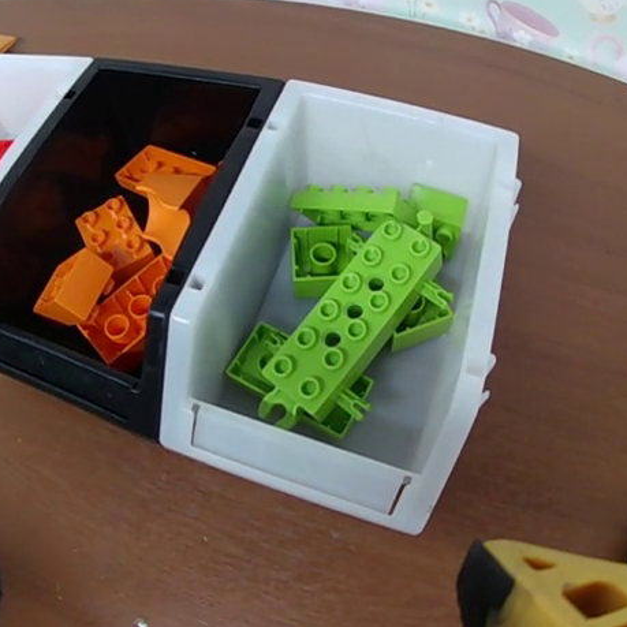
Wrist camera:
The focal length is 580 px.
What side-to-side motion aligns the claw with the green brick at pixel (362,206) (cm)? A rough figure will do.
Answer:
right 5 centimeters
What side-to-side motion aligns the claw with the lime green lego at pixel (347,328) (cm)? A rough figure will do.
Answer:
right 4 centimeters
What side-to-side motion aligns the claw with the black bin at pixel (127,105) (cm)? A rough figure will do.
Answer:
left 7 centimeters
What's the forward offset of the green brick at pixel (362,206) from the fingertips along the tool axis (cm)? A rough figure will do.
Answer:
~20 centimeters
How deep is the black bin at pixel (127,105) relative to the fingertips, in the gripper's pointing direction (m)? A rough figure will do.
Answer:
~0.28 meters
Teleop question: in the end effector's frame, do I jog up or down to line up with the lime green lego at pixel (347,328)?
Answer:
down
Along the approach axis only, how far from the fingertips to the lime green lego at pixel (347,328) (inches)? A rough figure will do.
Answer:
~6 inches
